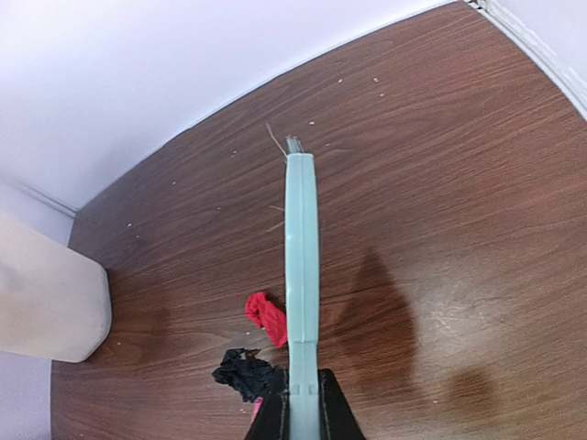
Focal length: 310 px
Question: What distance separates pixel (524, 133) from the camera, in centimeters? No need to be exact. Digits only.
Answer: 27

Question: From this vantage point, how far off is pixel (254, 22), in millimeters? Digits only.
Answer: 454

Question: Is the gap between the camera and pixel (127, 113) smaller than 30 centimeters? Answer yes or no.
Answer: No.

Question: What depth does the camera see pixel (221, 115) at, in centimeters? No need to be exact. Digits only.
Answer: 56

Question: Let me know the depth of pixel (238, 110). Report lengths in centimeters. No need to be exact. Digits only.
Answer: 54

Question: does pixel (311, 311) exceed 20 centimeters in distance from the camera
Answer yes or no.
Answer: No.

